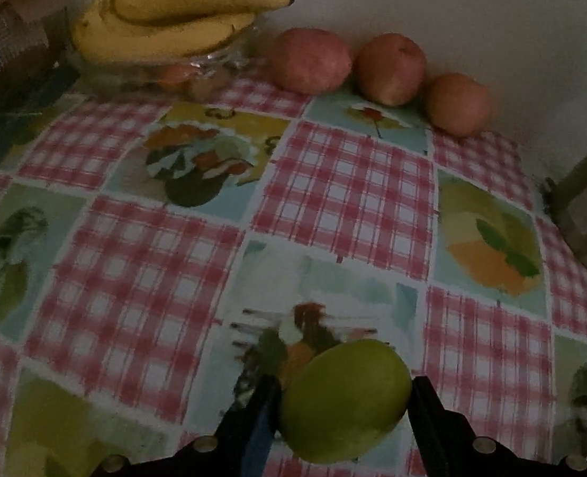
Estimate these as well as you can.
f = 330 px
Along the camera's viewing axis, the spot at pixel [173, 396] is 15.0 centimetres out.
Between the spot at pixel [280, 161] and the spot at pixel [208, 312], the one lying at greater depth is the spot at pixel [280, 161].
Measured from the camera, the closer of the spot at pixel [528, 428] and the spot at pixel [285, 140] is the spot at pixel [528, 428].
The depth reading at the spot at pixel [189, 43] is 23.8 centimetres.
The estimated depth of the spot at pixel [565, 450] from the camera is 13.9 centimetres.
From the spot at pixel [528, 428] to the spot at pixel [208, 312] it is 22.6 centimetres.
